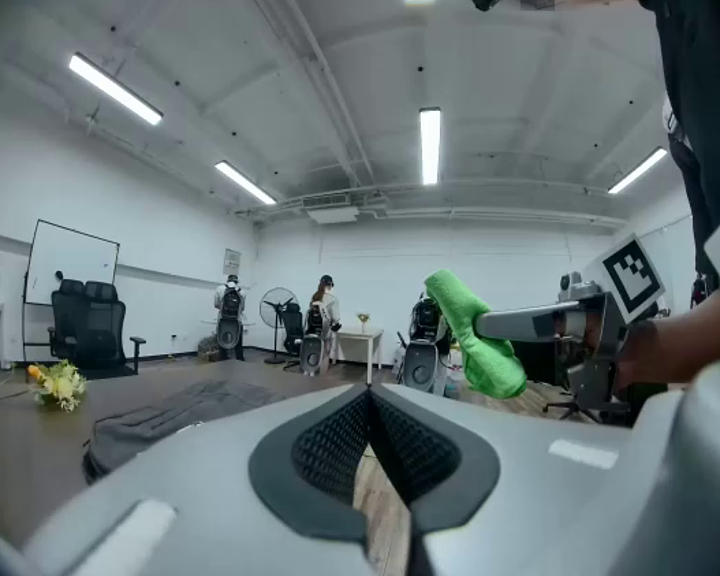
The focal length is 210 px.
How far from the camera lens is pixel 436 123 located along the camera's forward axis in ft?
5.157

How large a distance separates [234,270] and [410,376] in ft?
13.548

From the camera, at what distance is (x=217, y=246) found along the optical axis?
3626 mm

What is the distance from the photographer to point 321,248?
4.271 meters

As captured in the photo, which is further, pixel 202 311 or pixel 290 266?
pixel 290 266

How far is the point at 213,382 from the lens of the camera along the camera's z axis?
1.671ft

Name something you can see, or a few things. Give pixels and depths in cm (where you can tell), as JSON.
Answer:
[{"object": "backpack", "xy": [178, 412]}, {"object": "cloth", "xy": [470, 337], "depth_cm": 19.5}]

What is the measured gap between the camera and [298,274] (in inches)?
170.34

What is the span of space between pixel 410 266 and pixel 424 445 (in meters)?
3.805

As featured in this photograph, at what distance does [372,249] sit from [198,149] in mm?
3422

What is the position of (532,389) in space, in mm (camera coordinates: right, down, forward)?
(2379, 1418, 2188)

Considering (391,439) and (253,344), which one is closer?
(391,439)

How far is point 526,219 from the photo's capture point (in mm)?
3128

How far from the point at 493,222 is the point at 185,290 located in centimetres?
578.4

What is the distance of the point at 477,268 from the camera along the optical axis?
133.63 inches

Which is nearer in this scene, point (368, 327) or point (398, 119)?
point (398, 119)

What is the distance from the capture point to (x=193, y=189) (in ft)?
9.566

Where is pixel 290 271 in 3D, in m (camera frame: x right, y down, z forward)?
(-1.529, -0.359, 4.389)
